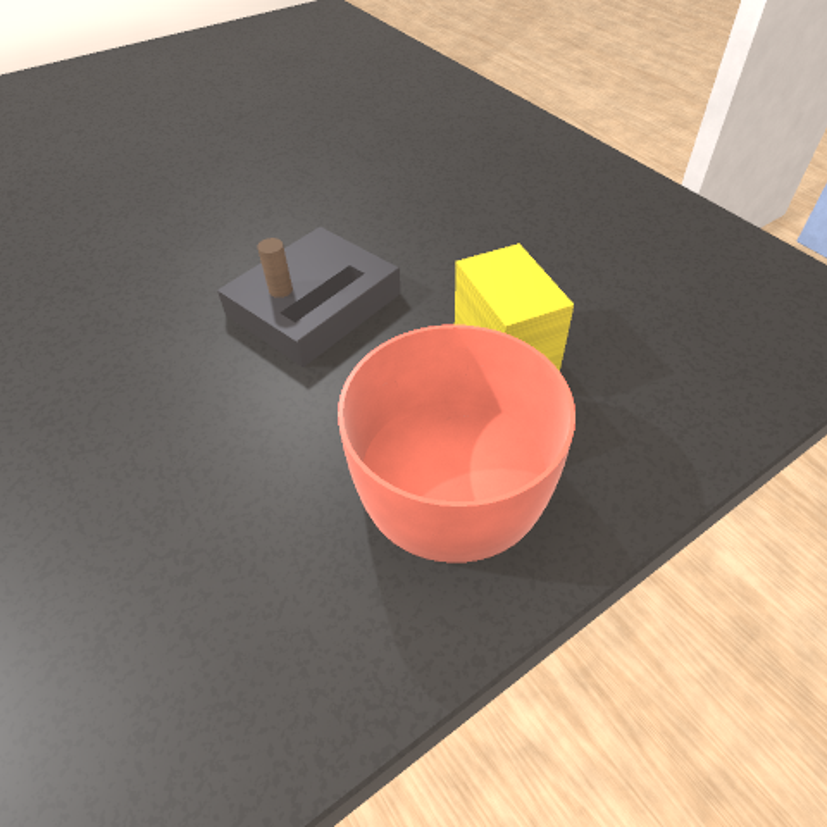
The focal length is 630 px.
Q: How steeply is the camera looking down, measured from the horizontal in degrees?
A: 50
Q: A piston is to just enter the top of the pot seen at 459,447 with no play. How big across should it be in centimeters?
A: 10.8
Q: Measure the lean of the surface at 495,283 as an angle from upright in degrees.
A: 90
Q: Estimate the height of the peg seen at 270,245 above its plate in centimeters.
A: 3.5
